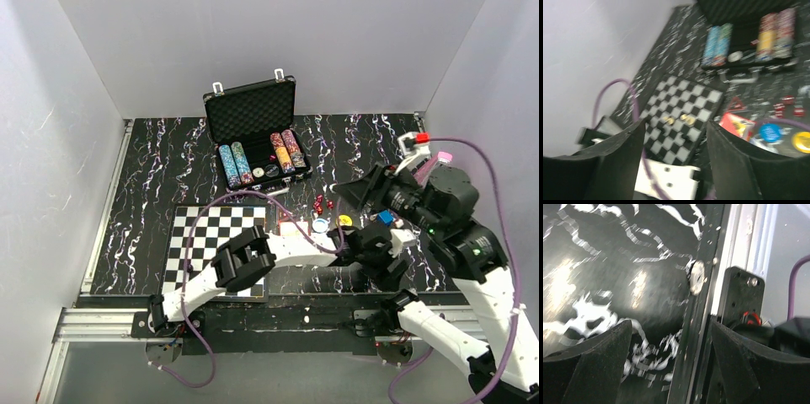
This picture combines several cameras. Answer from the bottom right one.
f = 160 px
Q: sideways move needed to align with the black bracket seen at (739, 295)? Answer in a sentence.
A: My estimate is 87 mm to the right.
Q: At what distance from the camera does the black bracket seen at (739, 295) appear? Answer in a sentence.
A: Its depth is about 211 mm.
Q: How far in front of the end effector tip, along its axis, is the metal rail seen at (726, 266)? Tell me briefly.
A: 95 mm.
Q: Should you shift left or right to be lined up with the metal rail seen at (726, 266)? Answer in a sentence.
A: For the metal rail seen at (726, 266), it's right.
